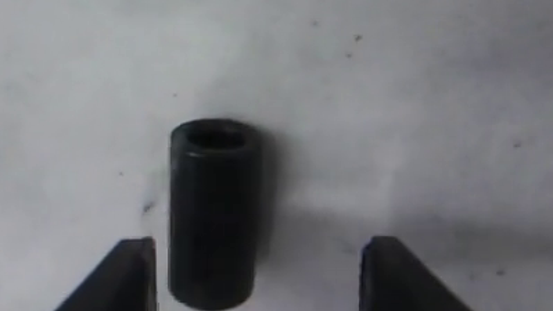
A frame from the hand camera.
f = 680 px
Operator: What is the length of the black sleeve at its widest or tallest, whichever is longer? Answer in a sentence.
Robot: That's around 37 millimetres.
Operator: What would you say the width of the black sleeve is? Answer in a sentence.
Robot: I'd estimate 18 millimetres.
